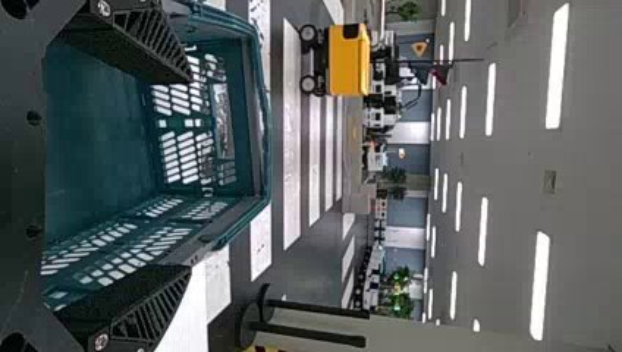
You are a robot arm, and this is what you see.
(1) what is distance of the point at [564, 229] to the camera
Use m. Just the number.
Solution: 3.109
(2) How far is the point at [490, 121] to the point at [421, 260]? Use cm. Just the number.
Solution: 947.9
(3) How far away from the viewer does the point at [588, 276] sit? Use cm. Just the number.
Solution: 270.5
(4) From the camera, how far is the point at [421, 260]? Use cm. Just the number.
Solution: 1368.5
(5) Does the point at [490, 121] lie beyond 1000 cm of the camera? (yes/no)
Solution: No
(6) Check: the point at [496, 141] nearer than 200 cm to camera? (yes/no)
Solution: No
